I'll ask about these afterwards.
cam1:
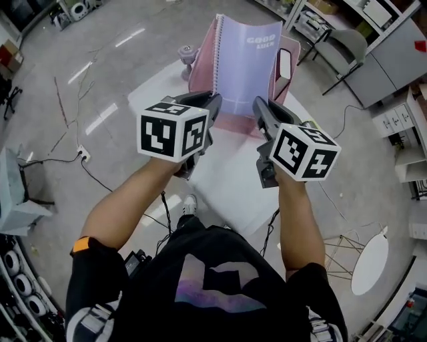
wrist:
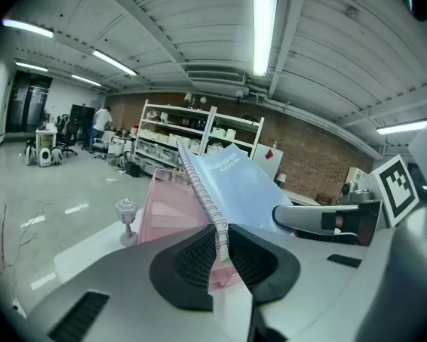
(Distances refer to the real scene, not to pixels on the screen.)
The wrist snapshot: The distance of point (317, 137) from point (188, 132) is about 3.21 m.
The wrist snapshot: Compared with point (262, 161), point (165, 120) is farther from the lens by 0.44 m.
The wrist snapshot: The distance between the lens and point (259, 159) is 2.01 m.
